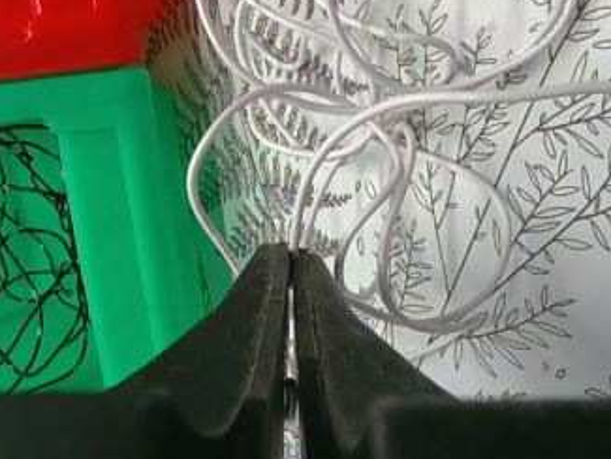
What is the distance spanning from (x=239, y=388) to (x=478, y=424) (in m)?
0.05

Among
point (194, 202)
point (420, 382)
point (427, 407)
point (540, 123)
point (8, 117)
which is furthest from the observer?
point (194, 202)

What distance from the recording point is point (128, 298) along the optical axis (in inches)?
8.51

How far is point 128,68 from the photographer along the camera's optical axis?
0.659 feet

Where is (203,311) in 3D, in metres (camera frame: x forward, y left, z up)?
(0.236, 0.032, -0.026)

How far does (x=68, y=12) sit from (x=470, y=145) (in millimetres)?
111

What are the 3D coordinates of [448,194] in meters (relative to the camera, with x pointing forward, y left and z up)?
(0.171, -0.033, 0.008)

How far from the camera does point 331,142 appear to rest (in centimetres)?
18.7

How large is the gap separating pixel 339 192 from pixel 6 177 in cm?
20.6

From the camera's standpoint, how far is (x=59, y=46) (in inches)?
7.60

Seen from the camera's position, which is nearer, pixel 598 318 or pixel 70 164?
pixel 598 318

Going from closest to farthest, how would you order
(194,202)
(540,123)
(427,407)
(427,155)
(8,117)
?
(427,407)
(540,123)
(427,155)
(8,117)
(194,202)

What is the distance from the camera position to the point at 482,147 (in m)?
0.16

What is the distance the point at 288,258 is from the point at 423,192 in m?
0.05

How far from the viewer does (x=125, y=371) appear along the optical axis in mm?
223

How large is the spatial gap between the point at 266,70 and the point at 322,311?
0.11 meters

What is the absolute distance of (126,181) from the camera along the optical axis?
0.21 metres

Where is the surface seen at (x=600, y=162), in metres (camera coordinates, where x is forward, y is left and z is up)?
(0.142, -0.057, 0.013)

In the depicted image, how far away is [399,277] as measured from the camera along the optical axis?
19.0cm

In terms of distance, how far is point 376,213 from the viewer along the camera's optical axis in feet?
0.62

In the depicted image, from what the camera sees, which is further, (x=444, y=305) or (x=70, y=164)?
(x=70, y=164)

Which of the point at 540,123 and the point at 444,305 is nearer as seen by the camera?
the point at 540,123

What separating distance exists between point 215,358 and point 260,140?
129 mm
